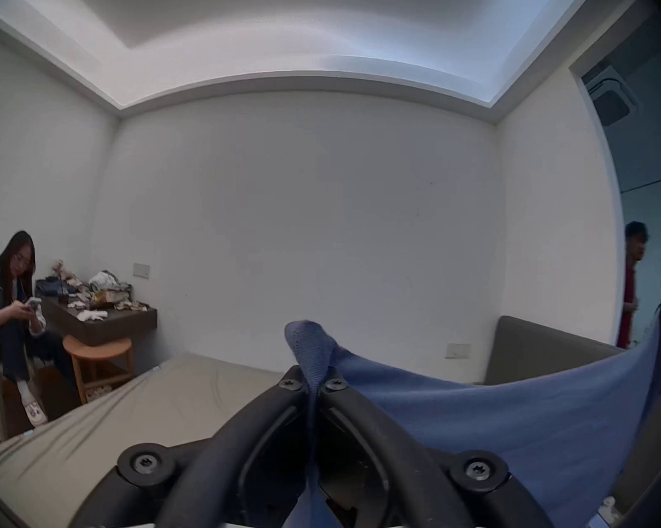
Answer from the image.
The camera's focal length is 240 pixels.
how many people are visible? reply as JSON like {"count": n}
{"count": 2}
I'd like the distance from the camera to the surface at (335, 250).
~132 cm.
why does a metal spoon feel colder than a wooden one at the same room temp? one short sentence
Metal conducts heat away from your hand faster than wood does.
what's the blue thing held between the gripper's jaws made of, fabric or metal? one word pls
Fabric
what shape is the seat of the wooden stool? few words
round, like a disc
